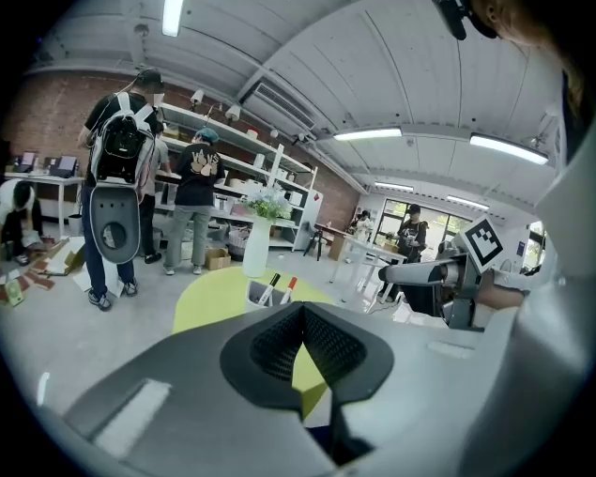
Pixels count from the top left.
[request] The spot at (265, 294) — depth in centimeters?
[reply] 33.5
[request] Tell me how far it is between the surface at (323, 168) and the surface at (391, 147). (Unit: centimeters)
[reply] 185.8
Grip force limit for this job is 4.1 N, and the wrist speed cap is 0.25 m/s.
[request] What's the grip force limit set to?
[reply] 4.1 N
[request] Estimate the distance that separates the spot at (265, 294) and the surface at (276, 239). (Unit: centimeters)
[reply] 274.3
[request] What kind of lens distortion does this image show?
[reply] Strong fisheye distortion
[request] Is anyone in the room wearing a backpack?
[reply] Yes, a person on the left
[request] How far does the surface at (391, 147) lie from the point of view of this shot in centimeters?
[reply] 230.6
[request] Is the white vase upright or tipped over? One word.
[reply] Upright
